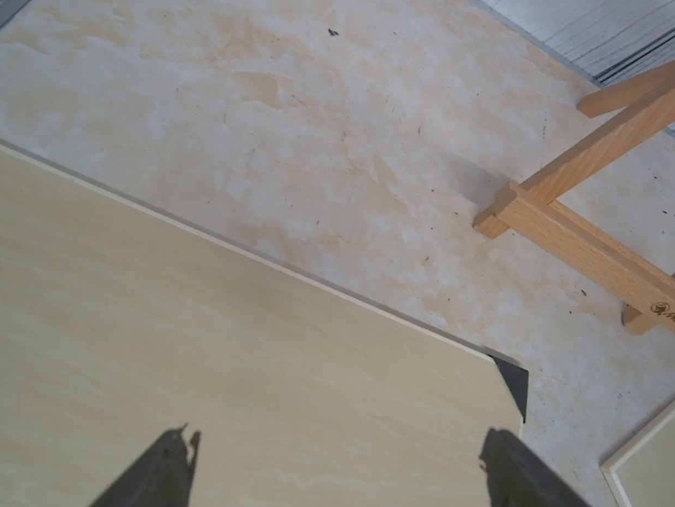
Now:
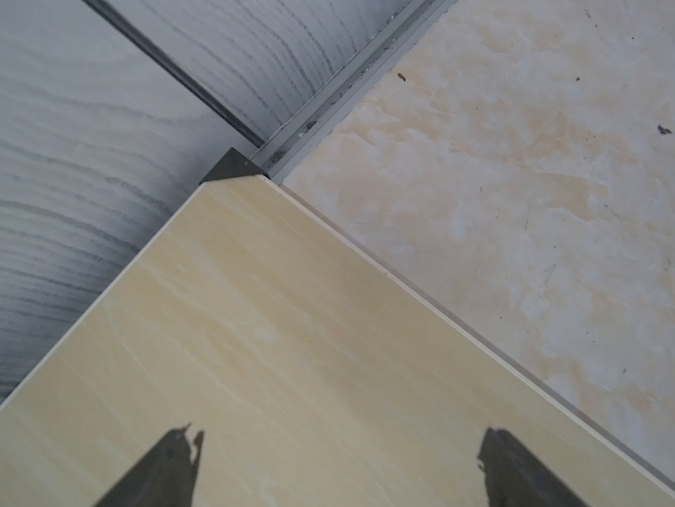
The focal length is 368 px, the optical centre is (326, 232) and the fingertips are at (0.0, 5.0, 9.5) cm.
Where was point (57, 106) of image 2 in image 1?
out of view
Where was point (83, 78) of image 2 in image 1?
out of view
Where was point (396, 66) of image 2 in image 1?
out of view
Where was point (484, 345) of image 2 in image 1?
[194, 228]
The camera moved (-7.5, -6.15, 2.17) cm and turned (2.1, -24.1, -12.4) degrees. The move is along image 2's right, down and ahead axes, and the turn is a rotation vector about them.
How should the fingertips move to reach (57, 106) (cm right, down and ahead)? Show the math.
Same point in image 1: out of view, so can't triangulate
Estimated depth ≈ 17.0 cm
Right of the camera ≈ -12.5 cm
Down from the camera ≈ -5.5 cm
Offset = (right, down, depth) - fingertips = (-12.5, -5.5, 17.0) - (0.0, 5.0, 9.5) = (-12.5, -10.5, 7.5) cm
Would closing now pinch that exact spot? no
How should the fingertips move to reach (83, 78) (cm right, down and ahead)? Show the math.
Same point in image 1: out of view, so can't triangulate
Estimated depth ≈ 17.2 cm
Right of the camera ≈ -11.4 cm
Down from the camera ≈ -6.8 cm
Offset = (right, down, depth) - fingertips = (-11.4, -6.8, 17.2) - (0.0, 5.0, 9.5) = (-11.4, -11.8, 7.7) cm
Would closing now pinch that exact spot? no
